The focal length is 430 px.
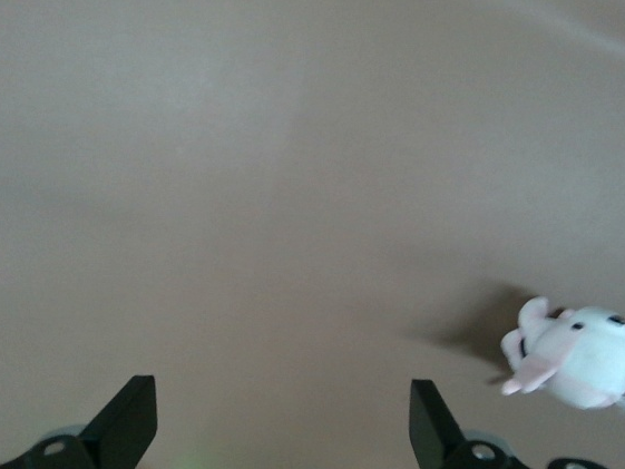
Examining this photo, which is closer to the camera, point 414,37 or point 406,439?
point 414,37

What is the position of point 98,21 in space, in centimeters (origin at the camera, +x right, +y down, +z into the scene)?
(-29.3, -29.1, 59.1)

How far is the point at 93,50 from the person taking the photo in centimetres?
59.6

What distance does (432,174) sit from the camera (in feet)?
1.950

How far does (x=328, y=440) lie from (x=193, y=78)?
1.860 ft

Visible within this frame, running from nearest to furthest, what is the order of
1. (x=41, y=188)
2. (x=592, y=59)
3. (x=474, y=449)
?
1. (x=474, y=449)
2. (x=592, y=59)
3. (x=41, y=188)

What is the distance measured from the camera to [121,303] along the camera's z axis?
644mm

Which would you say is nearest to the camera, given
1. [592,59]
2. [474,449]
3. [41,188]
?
[474,449]

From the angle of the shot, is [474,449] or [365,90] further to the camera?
[365,90]

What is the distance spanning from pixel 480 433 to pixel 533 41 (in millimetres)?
558

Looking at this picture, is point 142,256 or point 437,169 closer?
point 437,169

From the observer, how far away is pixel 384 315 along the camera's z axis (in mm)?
625

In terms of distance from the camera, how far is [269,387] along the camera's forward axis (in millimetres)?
649

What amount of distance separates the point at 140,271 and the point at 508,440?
1.988 ft

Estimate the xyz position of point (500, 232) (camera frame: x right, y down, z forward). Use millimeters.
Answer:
(262, -3, 600)

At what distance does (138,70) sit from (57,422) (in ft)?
1.840

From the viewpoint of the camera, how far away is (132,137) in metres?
0.610

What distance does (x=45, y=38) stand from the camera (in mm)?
597

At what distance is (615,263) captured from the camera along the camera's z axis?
1.958 ft

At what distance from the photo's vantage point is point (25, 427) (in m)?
0.682

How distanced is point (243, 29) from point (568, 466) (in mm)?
605

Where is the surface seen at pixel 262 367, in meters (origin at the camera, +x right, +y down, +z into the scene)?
(-0.076, 0.200, 0.646)

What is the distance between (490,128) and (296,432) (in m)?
0.525
